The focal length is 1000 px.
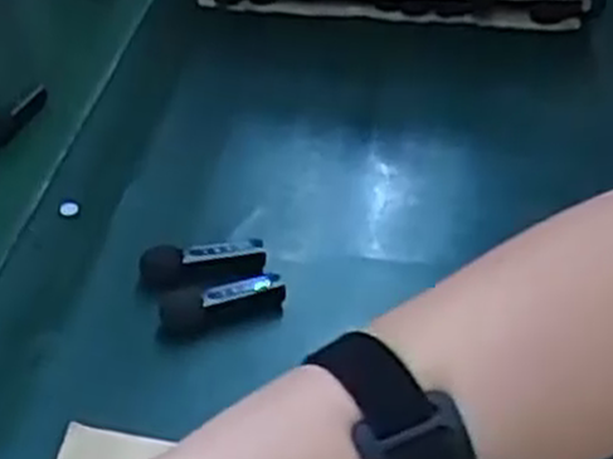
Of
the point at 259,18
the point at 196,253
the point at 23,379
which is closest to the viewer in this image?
the point at 23,379

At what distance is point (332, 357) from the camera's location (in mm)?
332

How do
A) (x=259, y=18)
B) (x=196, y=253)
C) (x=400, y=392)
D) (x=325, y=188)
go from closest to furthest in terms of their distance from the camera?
(x=400, y=392) < (x=196, y=253) < (x=325, y=188) < (x=259, y=18)

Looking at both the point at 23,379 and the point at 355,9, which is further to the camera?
the point at 355,9

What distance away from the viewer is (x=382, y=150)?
67.9cm

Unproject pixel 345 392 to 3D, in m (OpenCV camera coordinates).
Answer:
(0.012, 0.050, 0.307)

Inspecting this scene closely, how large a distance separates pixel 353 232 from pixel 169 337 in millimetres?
145

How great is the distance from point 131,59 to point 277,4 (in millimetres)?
132

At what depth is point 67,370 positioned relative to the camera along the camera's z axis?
18.91 inches

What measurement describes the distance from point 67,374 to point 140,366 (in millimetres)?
43

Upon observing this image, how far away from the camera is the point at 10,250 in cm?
55.8

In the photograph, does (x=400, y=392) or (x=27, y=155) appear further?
(x=27, y=155)

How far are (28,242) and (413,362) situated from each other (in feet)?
1.024

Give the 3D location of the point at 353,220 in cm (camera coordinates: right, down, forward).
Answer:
(2.7, -0.5, 59.4)

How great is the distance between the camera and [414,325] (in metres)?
0.327

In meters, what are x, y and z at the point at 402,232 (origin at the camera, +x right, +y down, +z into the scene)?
(0.054, 0.002, 0.587)

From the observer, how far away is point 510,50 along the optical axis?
0.797 meters

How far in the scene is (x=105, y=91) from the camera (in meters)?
0.707

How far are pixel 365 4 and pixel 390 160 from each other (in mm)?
185

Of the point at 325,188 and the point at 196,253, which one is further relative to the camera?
the point at 325,188

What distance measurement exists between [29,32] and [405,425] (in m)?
1.176

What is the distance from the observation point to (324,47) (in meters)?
0.808

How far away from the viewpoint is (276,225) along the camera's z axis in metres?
0.588
